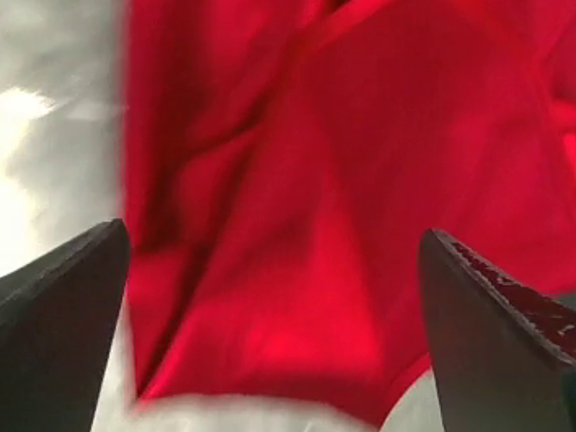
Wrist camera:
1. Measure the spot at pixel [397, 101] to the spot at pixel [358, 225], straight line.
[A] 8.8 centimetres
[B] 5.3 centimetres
[B] 5.3 centimetres
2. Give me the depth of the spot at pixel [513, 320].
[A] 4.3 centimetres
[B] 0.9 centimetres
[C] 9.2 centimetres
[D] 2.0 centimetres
[C] 9.2 centimetres
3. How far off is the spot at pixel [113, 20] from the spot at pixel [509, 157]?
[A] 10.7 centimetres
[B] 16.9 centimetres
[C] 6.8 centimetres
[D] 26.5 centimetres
[B] 16.9 centimetres
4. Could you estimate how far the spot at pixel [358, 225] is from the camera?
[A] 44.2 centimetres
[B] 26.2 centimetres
[B] 26.2 centimetres
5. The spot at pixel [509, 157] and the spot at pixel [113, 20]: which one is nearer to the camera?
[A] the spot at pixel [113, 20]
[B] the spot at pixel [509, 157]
[A] the spot at pixel [113, 20]
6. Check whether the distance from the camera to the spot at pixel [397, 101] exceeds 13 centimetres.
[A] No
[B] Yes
[B] Yes
